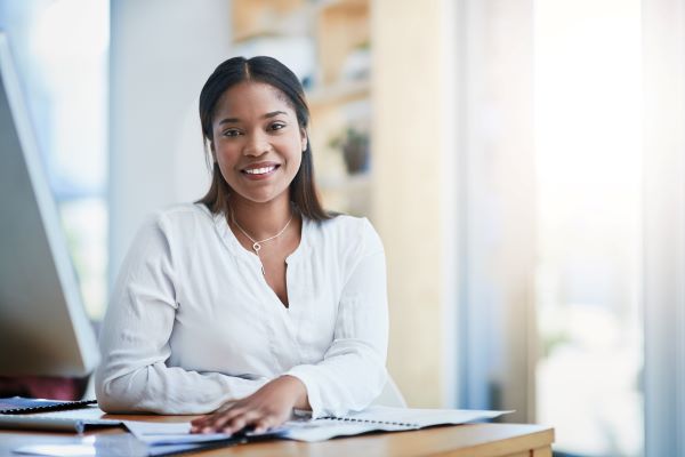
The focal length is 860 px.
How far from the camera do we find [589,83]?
2.61 meters

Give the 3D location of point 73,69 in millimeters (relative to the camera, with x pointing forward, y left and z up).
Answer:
(4348, 1363, 807)

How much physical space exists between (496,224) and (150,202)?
2.10m

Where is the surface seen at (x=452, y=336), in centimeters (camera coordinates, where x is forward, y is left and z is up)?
(300, -38, -38)

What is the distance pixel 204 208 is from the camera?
1511mm

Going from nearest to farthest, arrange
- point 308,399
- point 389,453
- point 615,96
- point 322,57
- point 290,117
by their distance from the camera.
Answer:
point 389,453 < point 308,399 < point 290,117 < point 615,96 < point 322,57

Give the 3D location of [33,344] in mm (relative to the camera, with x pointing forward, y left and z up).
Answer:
(1176, 423, -159)

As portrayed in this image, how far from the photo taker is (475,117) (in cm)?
297

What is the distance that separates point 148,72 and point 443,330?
88.9 inches

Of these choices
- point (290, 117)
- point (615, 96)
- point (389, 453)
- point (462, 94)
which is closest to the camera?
point (389, 453)

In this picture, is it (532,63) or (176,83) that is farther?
(176,83)

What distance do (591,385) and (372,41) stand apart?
1440 millimetres

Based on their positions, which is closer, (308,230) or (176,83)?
(308,230)

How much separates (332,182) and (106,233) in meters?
1.51

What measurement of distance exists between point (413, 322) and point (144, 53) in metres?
2.22

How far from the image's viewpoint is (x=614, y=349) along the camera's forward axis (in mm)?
2480

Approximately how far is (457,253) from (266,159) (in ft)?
5.51

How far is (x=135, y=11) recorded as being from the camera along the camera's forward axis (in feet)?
14.4

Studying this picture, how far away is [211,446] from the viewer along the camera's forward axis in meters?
0.89

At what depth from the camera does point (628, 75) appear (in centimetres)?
247

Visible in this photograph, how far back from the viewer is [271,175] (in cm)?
146

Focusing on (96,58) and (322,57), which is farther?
(96,58)

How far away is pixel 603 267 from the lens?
254 cm
